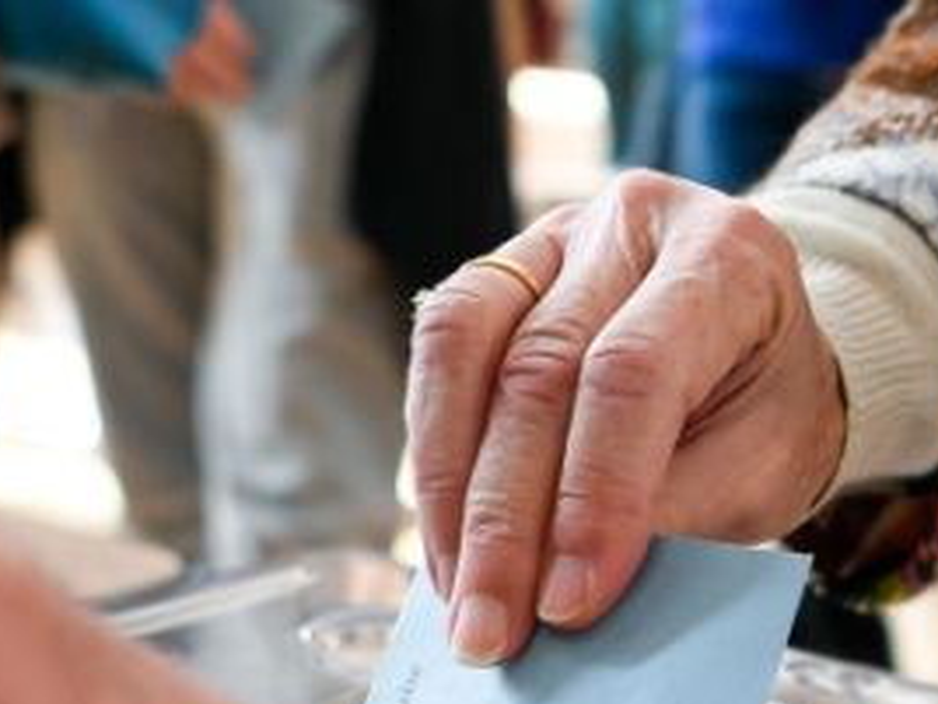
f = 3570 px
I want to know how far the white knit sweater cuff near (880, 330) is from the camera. 836mm
